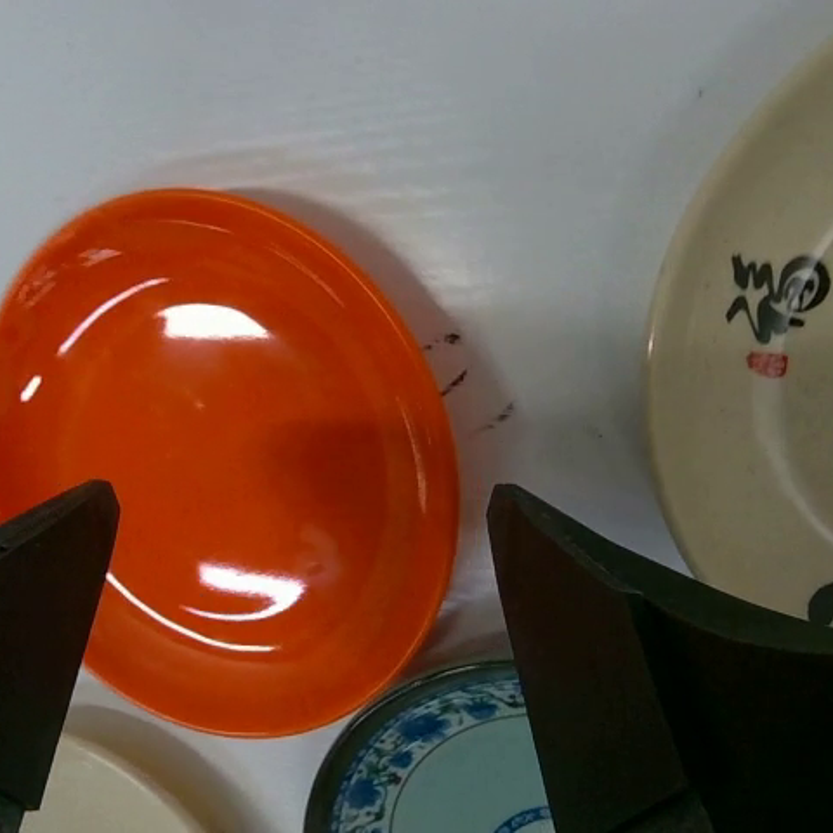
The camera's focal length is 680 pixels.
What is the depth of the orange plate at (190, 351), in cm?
17.9
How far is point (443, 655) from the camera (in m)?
0.179
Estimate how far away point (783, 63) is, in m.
0.129
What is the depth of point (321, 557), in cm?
18.5
